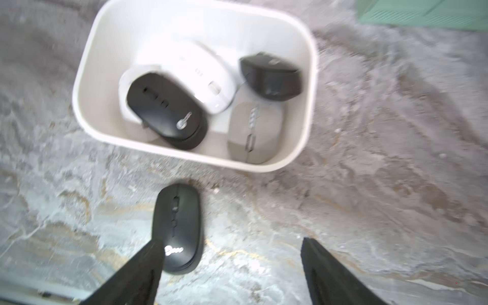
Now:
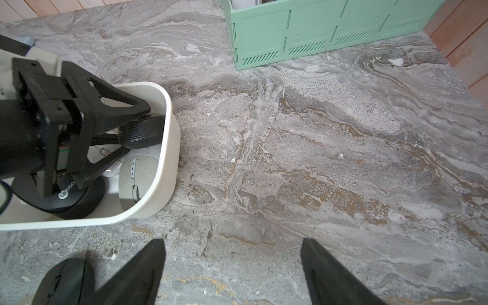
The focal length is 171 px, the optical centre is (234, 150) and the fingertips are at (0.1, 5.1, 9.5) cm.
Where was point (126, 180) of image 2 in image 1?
[242, 126]
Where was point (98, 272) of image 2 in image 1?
[202, 200]
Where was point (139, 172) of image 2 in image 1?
[259, 123]
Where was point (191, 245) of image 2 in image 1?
[289, 198]
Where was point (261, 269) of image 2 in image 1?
[348, 231]
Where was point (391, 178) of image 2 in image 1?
[478, 187]
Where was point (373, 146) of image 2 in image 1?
[475, 154]
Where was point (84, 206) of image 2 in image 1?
[193, 139]
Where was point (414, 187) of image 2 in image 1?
out of view
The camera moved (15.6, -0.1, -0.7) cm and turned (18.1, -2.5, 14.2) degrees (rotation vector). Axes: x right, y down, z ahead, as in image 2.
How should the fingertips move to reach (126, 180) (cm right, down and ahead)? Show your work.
In image 1: (242, 126)
Lens distortion: small
Without the rotation = (242, 126) rotated by (-18.1, 2.5, -14.2) degrees = (250, 178)
Disparity in x = 250 − 126 = 124 px
Pixels from centre = 250 − 234 = 16 px
Depth = (focal length × move right − pixels from centre × move ahead) ÷ disparity = (171 × 15.6 − 16 × (-0.7)) ÷ 124 = (2667.6 − (-11.2)) ÷ 124 = 2678.8 ÷ 124 = 21.6 cm
Right of the camera ≈ -13.6 cm
Down from the camera ≈ 3.5 cm
Offset = (right, down, depth) − fingertips = (-13.6, 3.5, 21.6) − (0.1, 5.1, 9.5) = (-13.7, -1.6, 12.1) cm
If I closed now, would that point be between the fingertips? no
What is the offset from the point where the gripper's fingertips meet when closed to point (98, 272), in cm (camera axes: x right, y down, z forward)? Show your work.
In image 1: (202, 200)
Lens distortion: small
Without the rotation = (202, 200) rotated by (-18.1, 2.5, -14.2) degrees = (228, 273)
Disparity in x = 228 − 98 = 130 px
Pixels from centre = 228 − 234 = -6 px
Depth = (focal length × move right − pixels from centre × move ahead) ÷ disparity = (171 × 15.6 − (-6) × (-0.7)) ÷ 130 = (2667.6 − 4.2) ÷ 130 = 2663.4 ÷ 130 = 20.5 cm
Right of the camera ≈ -16.3 cm
Down from the camera ≈ 13.8 cm
Offset = (right, down, depth) − fingertips = (-16.3, 13.8, 20.5) − (0.1, 5.1, 9.5) = (-16.4, 8.7, 11.0) cm
If I closed now, would that point be between the fingertips? no
